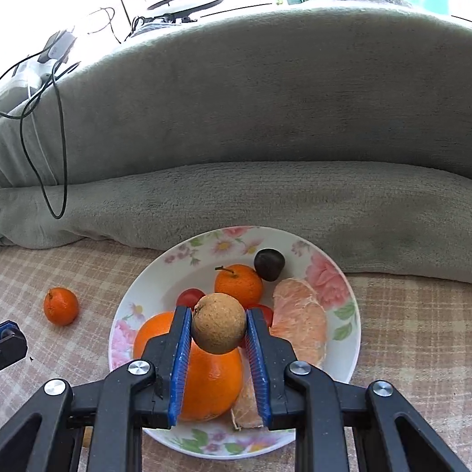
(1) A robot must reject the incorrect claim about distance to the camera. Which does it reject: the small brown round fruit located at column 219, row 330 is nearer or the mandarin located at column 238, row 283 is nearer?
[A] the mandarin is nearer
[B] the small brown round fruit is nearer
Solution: A
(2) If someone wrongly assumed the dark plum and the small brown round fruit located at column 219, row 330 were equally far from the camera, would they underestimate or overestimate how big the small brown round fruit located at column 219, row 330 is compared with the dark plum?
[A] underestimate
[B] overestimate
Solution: B
